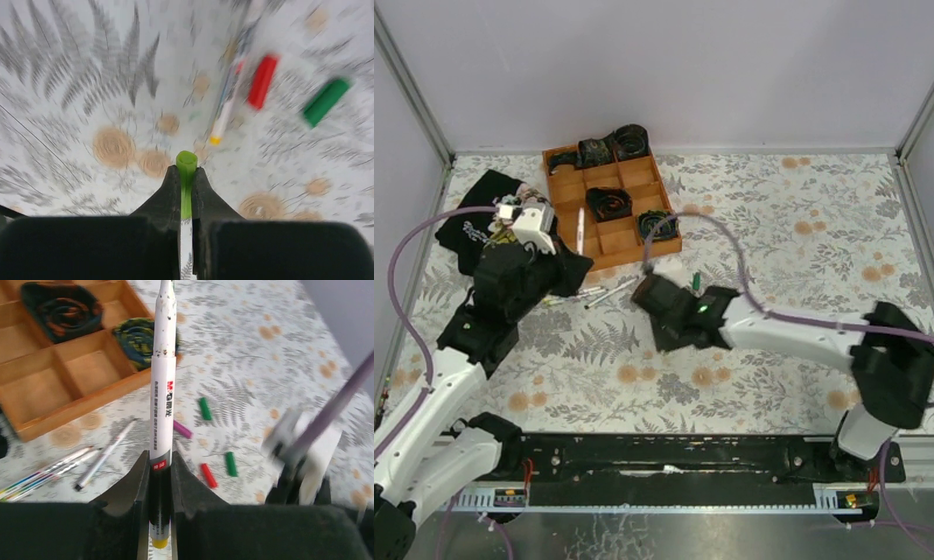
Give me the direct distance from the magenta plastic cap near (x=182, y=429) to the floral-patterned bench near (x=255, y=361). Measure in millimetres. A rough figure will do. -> 255
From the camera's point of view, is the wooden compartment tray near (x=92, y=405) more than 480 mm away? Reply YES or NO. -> NO
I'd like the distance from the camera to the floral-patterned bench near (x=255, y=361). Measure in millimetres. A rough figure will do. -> 553
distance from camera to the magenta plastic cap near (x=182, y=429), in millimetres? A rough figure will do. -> 406
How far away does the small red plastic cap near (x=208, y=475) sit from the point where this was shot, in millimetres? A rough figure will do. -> 395
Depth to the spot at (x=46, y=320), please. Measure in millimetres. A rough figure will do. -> 318
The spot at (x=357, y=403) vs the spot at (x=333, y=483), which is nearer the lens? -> spot at (x=333, y=483)
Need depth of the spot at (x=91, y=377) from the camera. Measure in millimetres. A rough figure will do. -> 377
